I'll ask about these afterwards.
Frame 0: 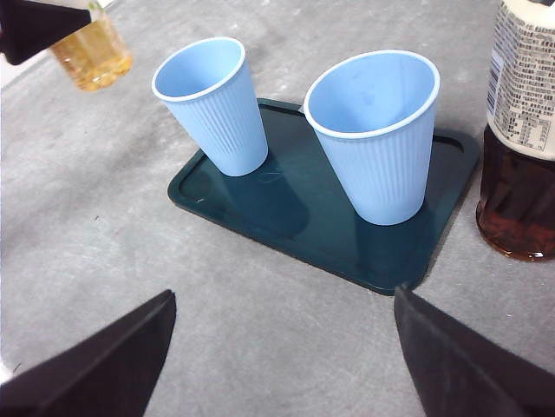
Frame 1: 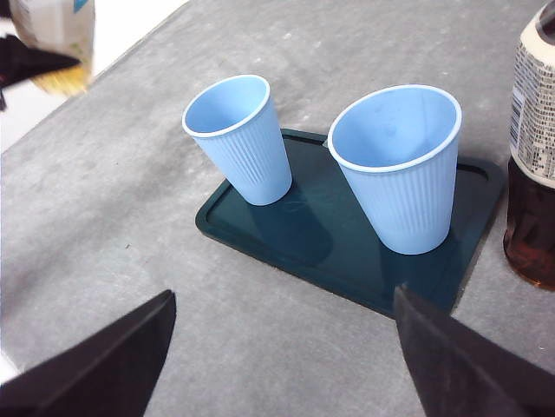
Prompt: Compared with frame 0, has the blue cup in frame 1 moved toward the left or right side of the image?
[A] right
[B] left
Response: A

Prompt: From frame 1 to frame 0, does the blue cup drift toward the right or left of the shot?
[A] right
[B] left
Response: B

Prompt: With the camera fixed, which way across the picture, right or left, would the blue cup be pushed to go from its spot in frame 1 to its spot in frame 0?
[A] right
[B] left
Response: B

